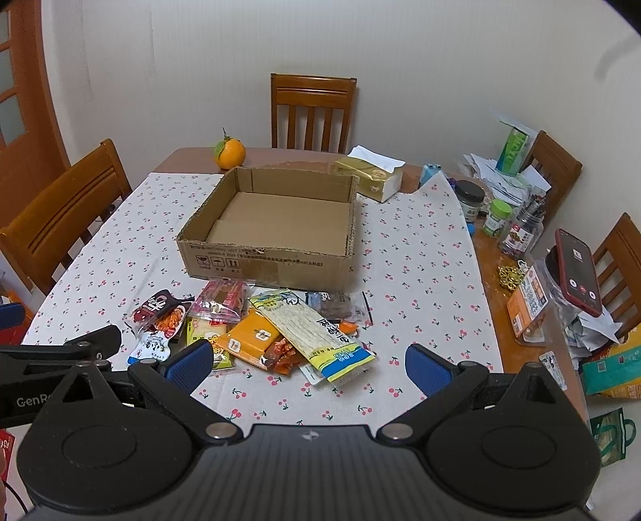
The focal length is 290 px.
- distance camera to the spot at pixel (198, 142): 148 centimetres
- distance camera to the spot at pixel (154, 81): 120 centimetres
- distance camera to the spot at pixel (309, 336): 35 centimetres
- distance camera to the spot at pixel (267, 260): 41 centimetres
